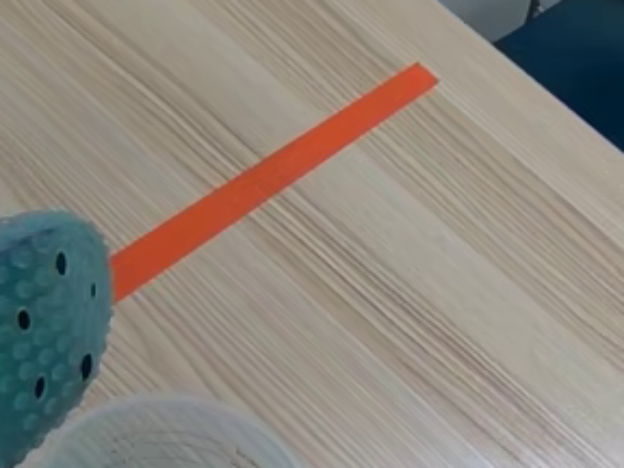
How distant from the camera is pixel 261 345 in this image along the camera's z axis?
0.394 m

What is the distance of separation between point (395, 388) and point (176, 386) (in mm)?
97

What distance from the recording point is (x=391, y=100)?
0.507 meters

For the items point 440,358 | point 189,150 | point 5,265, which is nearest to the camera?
point 5,265

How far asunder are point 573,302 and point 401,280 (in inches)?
3.92

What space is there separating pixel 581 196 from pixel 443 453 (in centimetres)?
20.1

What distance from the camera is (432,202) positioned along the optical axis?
1.536ft

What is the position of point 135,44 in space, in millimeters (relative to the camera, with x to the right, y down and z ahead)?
(-92, -102, 479)

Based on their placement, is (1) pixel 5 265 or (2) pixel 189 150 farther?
(2) pixel 189 150

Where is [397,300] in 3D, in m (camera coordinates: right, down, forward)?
(0.043, 0.033, 0.425)

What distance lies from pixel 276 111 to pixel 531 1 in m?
0.820

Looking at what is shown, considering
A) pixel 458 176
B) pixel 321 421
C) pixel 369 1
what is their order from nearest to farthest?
1. pixel 321 421
2. pixel 458 176
3. pixel 369 1

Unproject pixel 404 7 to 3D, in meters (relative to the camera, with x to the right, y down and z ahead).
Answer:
(0.061, -0.150, 0.558)

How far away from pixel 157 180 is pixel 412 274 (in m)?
0.133

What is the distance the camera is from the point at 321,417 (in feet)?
1.248

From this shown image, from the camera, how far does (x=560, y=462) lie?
0.394 m

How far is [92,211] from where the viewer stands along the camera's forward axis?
0.413 m

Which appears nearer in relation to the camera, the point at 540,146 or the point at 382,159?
the point at 382,159

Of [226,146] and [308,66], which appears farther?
[308,66]

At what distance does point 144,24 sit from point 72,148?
0.097 metres

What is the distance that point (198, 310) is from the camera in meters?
0.396

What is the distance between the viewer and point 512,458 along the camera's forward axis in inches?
15.34

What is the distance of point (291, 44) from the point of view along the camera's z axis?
511 mm
